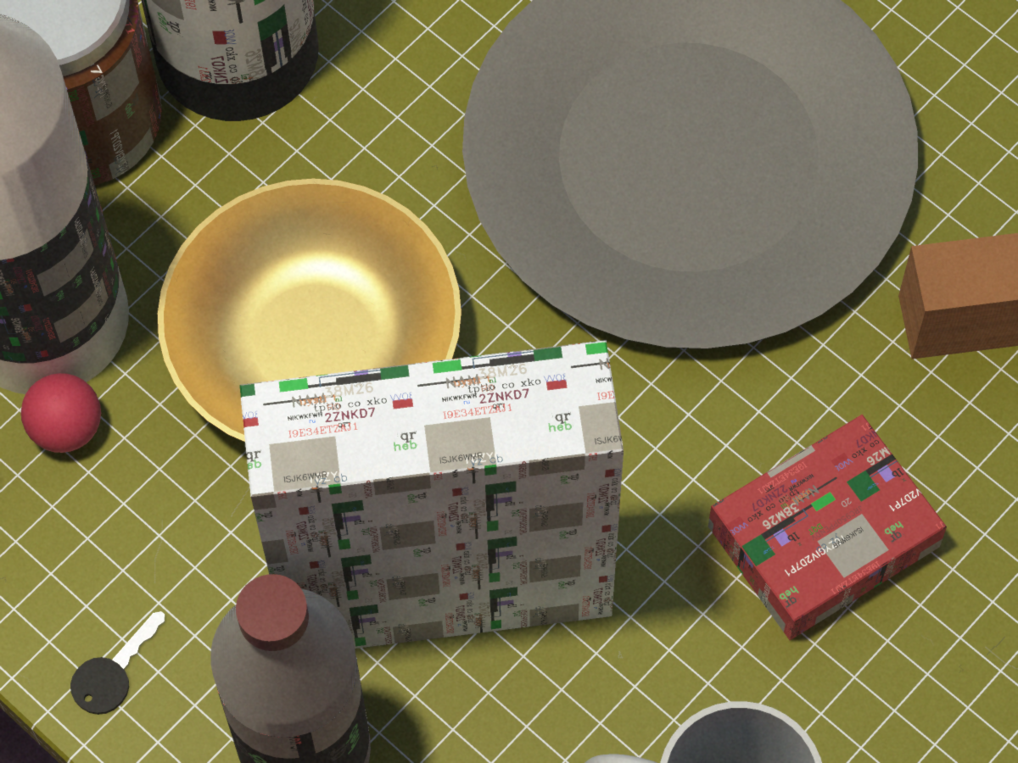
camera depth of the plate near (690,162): 1.6m
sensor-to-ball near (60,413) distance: 1.5m
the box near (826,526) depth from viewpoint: 1.4m
